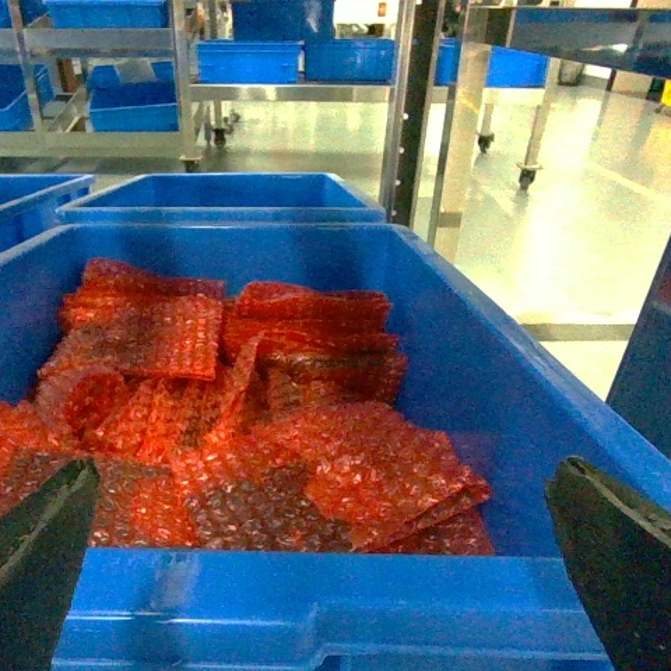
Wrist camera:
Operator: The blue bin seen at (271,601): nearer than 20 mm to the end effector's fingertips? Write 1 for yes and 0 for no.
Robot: 0
